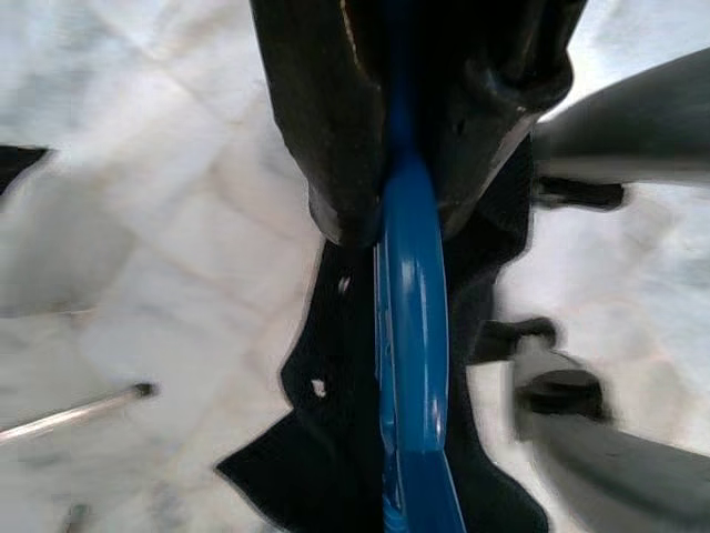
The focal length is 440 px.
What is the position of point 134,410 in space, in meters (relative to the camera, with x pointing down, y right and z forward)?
(0.285, -0.456, 0.890)

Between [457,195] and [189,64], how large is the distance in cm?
86.4

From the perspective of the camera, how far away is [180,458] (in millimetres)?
894

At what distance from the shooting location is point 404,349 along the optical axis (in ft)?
0.232

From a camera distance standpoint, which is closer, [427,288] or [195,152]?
[427,288]

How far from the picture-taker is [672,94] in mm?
270

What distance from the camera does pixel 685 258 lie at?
0.733 metres

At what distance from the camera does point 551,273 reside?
75.6cm

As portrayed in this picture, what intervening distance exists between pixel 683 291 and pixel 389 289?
87.1cm

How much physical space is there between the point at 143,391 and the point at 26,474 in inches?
13.67

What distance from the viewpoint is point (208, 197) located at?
2.689ft

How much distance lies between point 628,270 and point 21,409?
3.989ft

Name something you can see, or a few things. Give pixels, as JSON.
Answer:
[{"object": "blue hanger", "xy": [412, 368]}]

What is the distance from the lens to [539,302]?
0.765 meters

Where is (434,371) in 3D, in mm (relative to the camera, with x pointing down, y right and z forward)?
(16, 13, 71)

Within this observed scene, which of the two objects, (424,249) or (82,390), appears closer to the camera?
(424,249)

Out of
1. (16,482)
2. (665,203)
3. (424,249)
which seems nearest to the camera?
(424,249)

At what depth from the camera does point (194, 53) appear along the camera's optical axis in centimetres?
78.7
